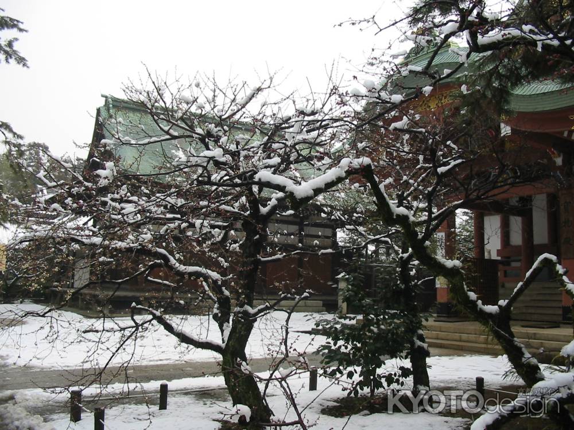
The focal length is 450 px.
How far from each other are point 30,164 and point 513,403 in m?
30.3

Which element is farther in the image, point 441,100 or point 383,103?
point 441,100

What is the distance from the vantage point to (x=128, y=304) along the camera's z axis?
54.9ft

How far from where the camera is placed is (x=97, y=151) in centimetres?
827

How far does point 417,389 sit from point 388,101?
3.98 metres

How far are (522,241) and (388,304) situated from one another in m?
9.87

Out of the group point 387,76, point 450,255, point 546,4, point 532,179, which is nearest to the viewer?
point 546,4

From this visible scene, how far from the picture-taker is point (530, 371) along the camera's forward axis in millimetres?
3570

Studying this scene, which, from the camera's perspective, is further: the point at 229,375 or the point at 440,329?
the point at 440,329

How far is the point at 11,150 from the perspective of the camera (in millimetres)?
10586

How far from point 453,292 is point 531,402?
1204mm

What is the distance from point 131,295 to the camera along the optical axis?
16.5 meters

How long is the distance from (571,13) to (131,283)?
15.9 meters

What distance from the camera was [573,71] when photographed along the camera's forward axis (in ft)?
16.2

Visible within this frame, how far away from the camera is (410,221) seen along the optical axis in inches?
164

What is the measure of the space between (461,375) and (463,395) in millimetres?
1778

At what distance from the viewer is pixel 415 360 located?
6.45m

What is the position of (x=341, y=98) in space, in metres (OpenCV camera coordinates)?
(0.76, -1.61, 6.25)

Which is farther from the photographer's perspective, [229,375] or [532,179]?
[532,179]

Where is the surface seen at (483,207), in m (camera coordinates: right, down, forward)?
(5.62, -0.21, 12.89)

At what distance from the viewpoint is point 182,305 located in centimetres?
552

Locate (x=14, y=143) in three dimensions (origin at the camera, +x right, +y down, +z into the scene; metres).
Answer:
(-6.47, -1.69, 10.66)

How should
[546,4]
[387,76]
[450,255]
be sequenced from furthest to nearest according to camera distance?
[450,255] → [387,76] → [546,4]
